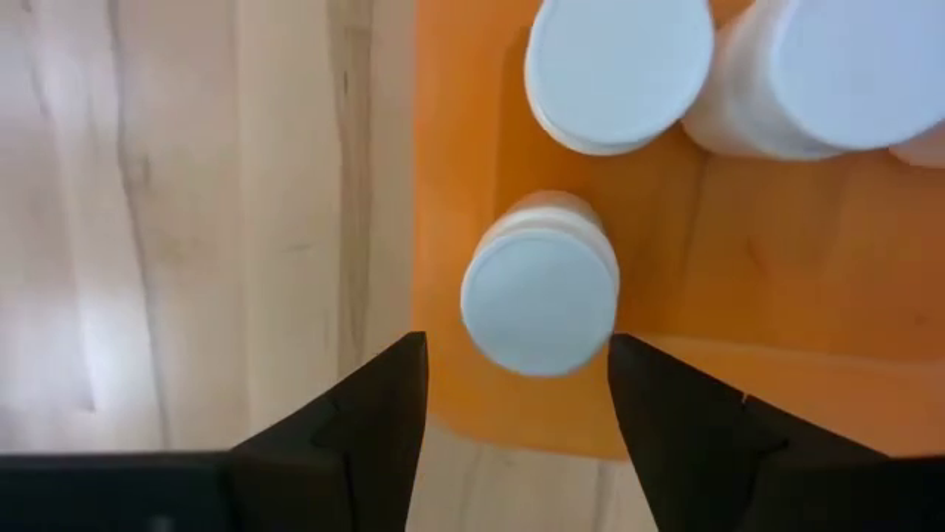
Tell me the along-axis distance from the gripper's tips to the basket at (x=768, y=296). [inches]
2.4 inches more.
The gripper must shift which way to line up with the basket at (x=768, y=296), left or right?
Confirmed: right.
